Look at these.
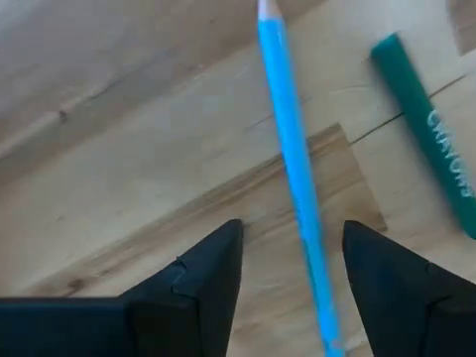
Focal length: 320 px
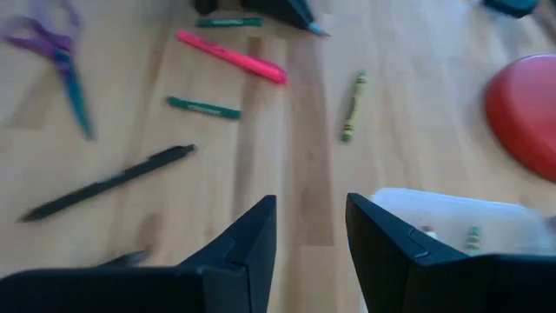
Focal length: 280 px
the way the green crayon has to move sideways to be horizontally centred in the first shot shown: left.
